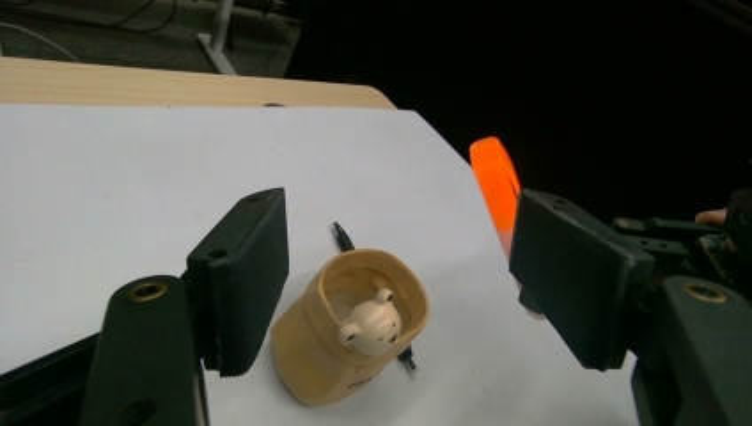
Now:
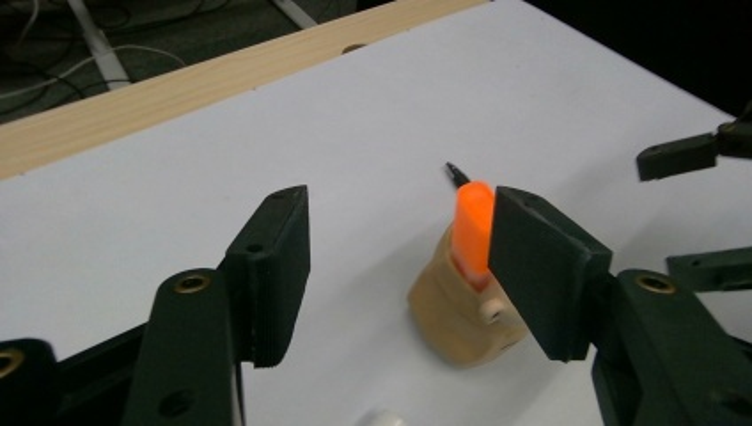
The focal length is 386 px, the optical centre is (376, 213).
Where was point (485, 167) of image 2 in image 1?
[366, 235]
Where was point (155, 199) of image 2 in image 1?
[15, 176]
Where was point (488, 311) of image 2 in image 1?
[346, 333]
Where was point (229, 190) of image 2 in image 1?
[111, 190]
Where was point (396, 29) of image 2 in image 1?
[317, 103]
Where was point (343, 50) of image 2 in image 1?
[264, 104]
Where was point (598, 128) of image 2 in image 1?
[461, 228]
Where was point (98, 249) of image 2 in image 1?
out of view
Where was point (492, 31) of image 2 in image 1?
[395, 131]
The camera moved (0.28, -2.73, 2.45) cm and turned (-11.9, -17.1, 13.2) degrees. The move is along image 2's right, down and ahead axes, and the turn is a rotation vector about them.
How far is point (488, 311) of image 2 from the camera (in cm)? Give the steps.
In image 1: (346, 333)
Lens distortion: small
Corrected for the turn = (346, 333) rotated by (11.9, 17.1, -13.2) degrees = (480, 242)
Parallax in y = 242 − 311 = -69 px
Pixels from centre = 242 − 213 = 29 px
Depth = (focal length × move down − pixels from centre × move ahead) ÷ parallax = (386 × (-2.73) − 29 × 2.45) ÷ (-69) = (-1053.78 − 71.05) ÷ (-69) = -1124.83 ÷ (-69) = 16.3 cm
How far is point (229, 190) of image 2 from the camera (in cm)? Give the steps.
In image 1: (111, 190)
Lens distortion: small
Corrected for the turn = (111, 190) rotated by (11.9, 17.1, -13.2) degrees = (245, 159)
Parallax in y = 159 − 190 = -31 px
Pixels from centre = 159 − 213 = -54 px
Depth = (focal length × move down − pixels from centre × move ahead) ÷ parallax = (386 × (-2.73) − (-54) × 2.45) ÷ (-31) = (-1053.78 − (-132.3)) ÷ (-31) = -921.48 ÷ (-31) = 29.7 cm
